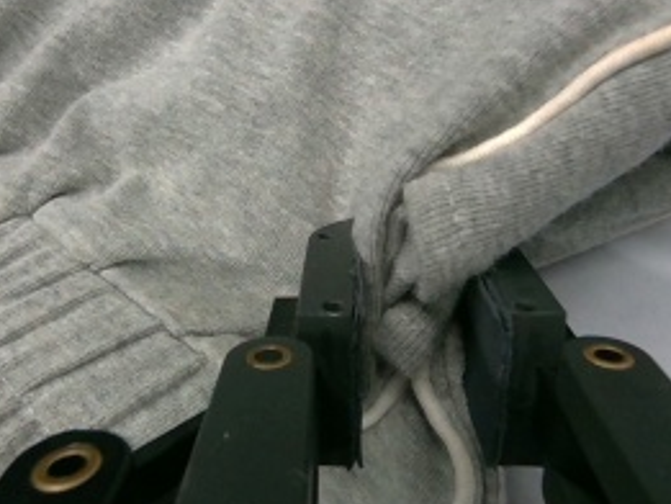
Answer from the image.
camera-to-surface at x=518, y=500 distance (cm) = 9
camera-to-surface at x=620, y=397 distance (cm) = 6
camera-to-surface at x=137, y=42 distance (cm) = 16
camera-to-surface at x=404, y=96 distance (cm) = 9
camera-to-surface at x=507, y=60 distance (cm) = 8
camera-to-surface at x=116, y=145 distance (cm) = 15
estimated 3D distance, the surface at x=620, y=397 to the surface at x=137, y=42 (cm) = 16
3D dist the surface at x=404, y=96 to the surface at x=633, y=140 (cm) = 4
